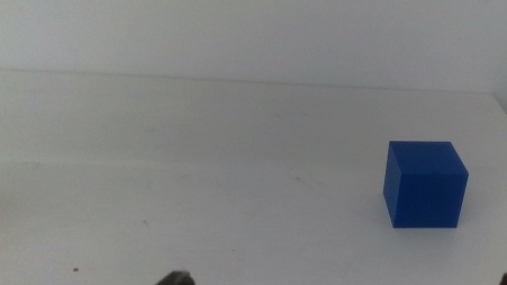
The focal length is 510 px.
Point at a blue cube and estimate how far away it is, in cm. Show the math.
Pixel: (426, 171)
Endpoints: (426, 142), (426, 226)
Apparent size = 226 - 142 = 84 px
Physical size ~ 6.8 cm
Distance = focal length * physical size / apparent size = 510 * 6.8 / 84 = 41.3 cm
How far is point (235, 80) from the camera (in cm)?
65.9
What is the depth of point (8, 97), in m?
0.537
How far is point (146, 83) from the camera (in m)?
0.599
